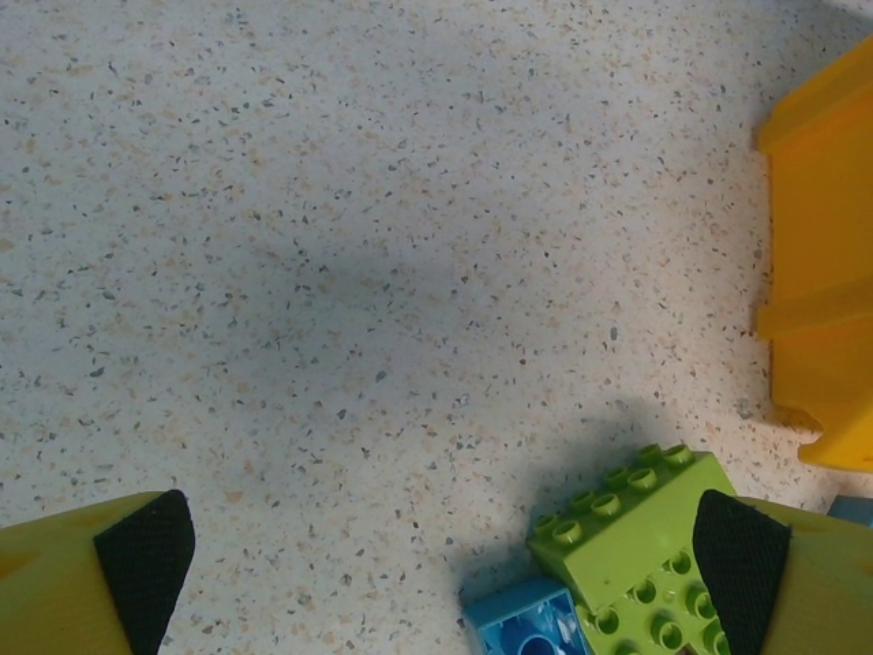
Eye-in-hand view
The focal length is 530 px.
If the image gets a direction arrow showing which way the gripper must move to reach the long lime green studded brick seen at <617, 546>, does it point right or left?
[a] left [b] right

[b] right

If this photo were placed immediately to the right of another photo, would the long lime green studded brick seen at <617, 546> be closer to the join than to this photo's outer edge?
[a] yes [b] no

[b] no

